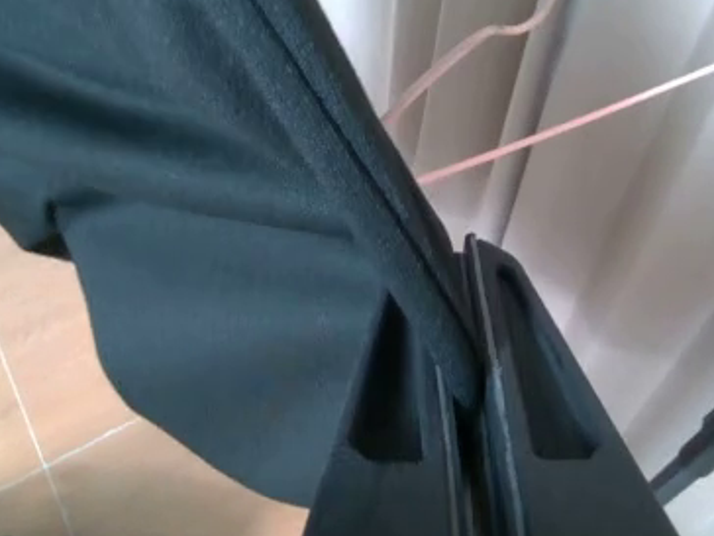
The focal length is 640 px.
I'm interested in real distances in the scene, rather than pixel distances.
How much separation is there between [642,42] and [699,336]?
35.2 centimetres

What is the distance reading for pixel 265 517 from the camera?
1073mm

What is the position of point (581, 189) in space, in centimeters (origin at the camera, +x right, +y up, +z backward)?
(29.3, 10.1, -80.3)

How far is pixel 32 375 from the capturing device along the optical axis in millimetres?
1215

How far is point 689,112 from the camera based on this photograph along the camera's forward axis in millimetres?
613

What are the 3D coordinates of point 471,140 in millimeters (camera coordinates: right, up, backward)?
(178, 194, -961)

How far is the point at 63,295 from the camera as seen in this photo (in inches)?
52.70

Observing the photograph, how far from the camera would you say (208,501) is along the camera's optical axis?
108.8cm

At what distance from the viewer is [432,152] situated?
107.8 cm

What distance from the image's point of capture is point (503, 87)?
85.1 cm

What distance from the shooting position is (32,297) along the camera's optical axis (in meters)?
1.328

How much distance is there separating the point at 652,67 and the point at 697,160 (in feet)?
0.348

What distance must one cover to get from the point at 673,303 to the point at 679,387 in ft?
0.433

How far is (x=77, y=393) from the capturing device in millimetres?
1204

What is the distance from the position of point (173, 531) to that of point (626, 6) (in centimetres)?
100.7

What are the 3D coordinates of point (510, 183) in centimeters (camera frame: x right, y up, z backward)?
(23.0, 12.4, -92.7)
